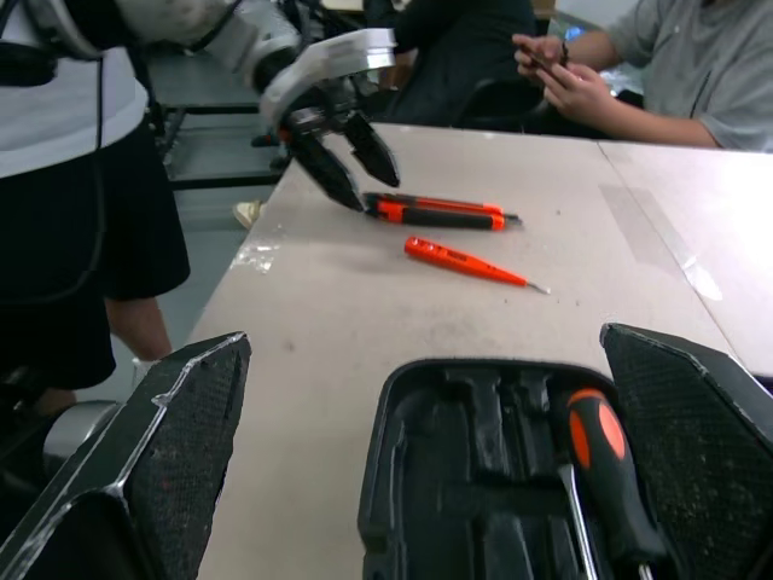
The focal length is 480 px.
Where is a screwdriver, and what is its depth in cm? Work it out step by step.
Pixel: (425, 250)
Endpoints: (406, 244), (549, 292)
Apparent size = √((549 - 406)² + (292 - 244)²) = 151 px
Real size ≈ 11.8 cm
Depth = focal length × real size / apparent size = 480 × 11.8 / 151 = 37.5 cm
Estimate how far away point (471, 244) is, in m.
0.414
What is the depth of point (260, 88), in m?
0.371
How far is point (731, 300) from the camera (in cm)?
35.9
